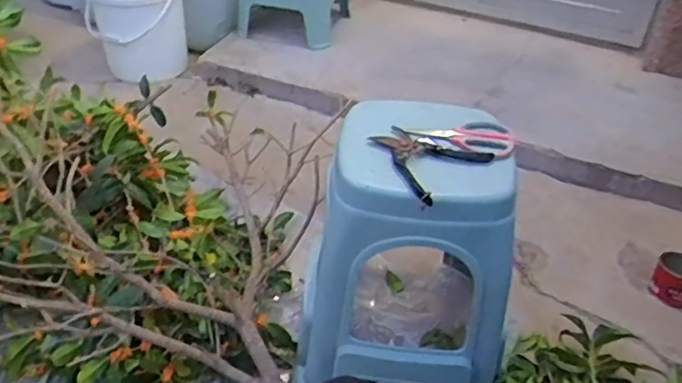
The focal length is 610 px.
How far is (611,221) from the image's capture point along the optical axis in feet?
5.357

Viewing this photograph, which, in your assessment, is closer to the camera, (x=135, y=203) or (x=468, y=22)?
(x=135, y=203)

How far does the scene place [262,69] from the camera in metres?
2.098

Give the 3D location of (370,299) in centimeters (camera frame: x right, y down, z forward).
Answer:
(6.3, 23.3, 131.4)

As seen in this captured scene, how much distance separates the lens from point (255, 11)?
2286mm

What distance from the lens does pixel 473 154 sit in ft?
3.078

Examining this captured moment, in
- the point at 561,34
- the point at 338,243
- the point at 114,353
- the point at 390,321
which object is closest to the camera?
the point at 338,243

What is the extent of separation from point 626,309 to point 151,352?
1.023 metres

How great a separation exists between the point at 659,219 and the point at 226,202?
45.92 inches

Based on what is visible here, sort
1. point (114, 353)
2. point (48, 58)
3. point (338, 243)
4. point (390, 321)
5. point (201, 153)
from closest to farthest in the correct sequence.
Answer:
point (338, 243)
point (114, 353)
point (390, 321)
point (201, 153)
point (48, 58)

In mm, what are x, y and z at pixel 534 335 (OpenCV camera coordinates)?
(396, 296, 1248)

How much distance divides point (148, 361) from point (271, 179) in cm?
60.4

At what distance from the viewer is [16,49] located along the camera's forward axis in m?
1.138

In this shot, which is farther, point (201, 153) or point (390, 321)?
point (201, 153)

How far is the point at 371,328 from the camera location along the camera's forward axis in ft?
4.145

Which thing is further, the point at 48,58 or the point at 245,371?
the point at 48,58

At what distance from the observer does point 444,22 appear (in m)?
2.608

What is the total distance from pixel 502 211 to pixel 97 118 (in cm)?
101.5

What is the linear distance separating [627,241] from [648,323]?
296 millimetres

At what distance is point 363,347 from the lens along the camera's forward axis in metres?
1.027

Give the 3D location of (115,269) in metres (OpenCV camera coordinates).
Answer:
(-0.398, 0.139, 1.077)

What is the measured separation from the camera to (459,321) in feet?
4.139

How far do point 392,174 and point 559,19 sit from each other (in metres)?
1.746
